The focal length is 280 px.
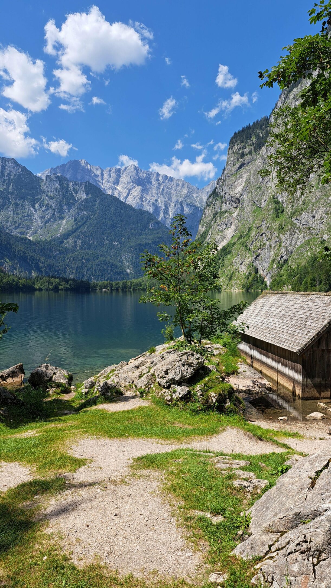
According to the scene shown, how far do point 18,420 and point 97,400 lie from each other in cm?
585

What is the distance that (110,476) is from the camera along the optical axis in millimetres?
9844

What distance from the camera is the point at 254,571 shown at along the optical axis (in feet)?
16.5

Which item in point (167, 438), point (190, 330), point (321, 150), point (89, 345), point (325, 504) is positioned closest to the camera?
point (325, 504)

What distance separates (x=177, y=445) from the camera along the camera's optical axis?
1311 cm

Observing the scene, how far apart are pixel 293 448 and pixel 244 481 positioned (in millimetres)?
6022

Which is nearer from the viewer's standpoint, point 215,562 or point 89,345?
point 215,562

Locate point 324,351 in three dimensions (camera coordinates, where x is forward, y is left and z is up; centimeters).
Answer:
(2127, -1221, -444)

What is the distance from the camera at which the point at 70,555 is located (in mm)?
6195

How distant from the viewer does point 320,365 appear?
21.4 m

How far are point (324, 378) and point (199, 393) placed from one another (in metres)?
10.6

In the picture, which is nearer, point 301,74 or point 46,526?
point 46,526

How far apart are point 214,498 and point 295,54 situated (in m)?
13.4

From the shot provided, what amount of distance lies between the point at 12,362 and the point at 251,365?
124ft

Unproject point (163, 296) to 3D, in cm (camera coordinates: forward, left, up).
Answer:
(2109, 13, -22)

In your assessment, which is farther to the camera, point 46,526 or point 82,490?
point 82,490

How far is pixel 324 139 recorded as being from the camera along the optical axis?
1240 cm

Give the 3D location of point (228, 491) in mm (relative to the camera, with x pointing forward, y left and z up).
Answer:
(8234, -1863, -5856)

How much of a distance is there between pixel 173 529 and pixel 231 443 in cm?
719

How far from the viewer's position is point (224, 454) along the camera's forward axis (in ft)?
38.2

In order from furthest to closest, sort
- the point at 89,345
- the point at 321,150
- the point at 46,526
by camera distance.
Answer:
the point at 89,345 → the point at 321,150 → the point at 46,526

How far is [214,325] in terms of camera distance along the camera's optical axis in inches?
855

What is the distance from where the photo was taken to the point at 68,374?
32.3m
